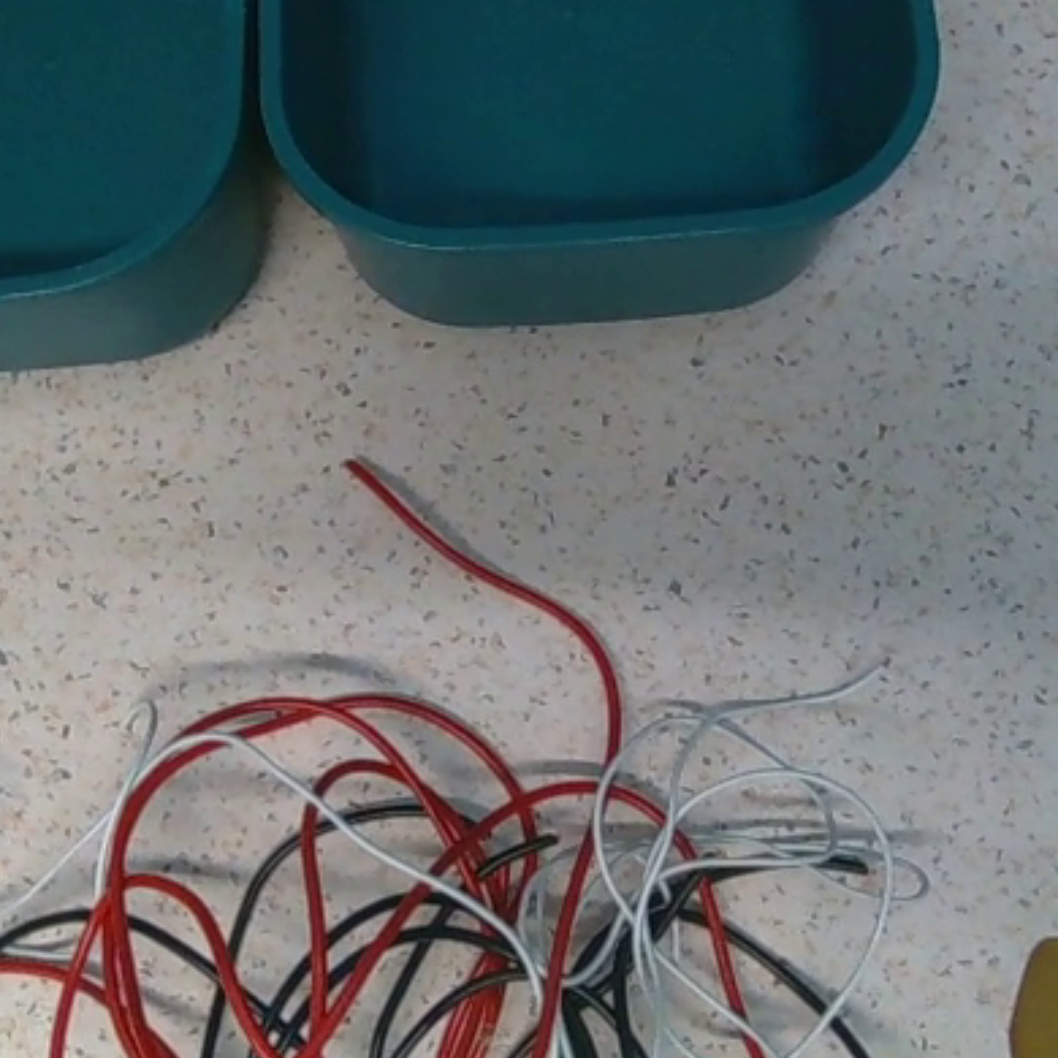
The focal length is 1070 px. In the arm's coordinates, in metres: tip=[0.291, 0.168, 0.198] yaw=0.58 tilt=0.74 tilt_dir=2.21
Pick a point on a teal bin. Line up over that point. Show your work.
Teal bin: at (538, 131)
Where the gripper would land: (521, 939)
Error right in the image ~ 0.012 m
Error up in the image ~ 0.235 m
Image right, in the arm's axes = (cos(yaw), sin(yaw)) = (cos(0.58), sin(0.58)) = (0.836, 0.548)
Image up, in the arm's axes = (-sin(yaw), cos(yaw)) = (-0.548, 0.836)
Move = error right * image right + error up * image up = 0.012 * (0.836, 0.548) + 0.235 * (-0.548, 0.836) = (-0.119, 0.203) m
New position = tip + move = (0.291, 0.168) + (-0.119, 0.203) = (0.172, 0.371) m
Distance to move = sqrt((-0.119)**2 + 0.203**2) = 0.235 m
Lined up to begin with (within 0.02 m)? 0.235 >= 0.02, so no
